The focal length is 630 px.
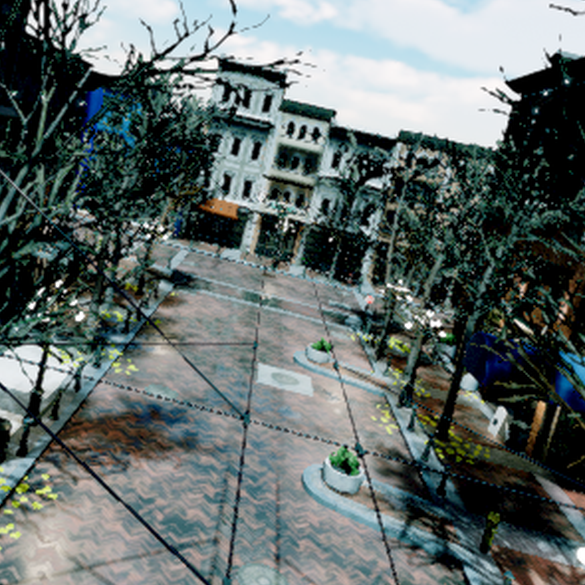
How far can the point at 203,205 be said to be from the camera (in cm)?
4702

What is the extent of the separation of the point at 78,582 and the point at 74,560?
556mm

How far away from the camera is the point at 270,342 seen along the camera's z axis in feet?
94.1

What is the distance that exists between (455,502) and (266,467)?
16.9 feet

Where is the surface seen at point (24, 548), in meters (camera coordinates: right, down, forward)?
(-5.01, 4.63, 11.97)

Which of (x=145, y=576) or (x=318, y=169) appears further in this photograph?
(x=318, y=169)

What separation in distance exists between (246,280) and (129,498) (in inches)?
1030

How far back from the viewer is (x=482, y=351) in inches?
764

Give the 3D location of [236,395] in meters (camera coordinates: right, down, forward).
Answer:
(-2.00, 3.28, 21.77)

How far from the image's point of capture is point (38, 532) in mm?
12481

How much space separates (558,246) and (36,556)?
35.7ft

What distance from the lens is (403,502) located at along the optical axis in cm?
1777

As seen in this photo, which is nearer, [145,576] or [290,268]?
[145,576]

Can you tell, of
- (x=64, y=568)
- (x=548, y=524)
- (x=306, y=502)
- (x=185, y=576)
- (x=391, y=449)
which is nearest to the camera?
(x=64, y=568)

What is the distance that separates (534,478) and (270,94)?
112 ft

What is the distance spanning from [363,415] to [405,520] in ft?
21.4

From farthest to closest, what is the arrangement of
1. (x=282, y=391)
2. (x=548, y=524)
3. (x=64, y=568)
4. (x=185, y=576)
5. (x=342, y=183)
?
1. (x=342, y=183)
2. (x=282, y=391)
3. (x=548, y=524)
4. (x=185, y=576)
5. (x=64, y=568)

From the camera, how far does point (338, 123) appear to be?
4712 cm

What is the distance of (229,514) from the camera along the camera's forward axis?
15044mm

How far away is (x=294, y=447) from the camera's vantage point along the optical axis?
19.3 meters

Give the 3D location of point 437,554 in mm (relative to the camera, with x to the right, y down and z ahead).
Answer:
(3145, 5806, 16043)

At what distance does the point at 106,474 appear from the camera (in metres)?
15.0

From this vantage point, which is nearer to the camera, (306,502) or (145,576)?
(145,576)
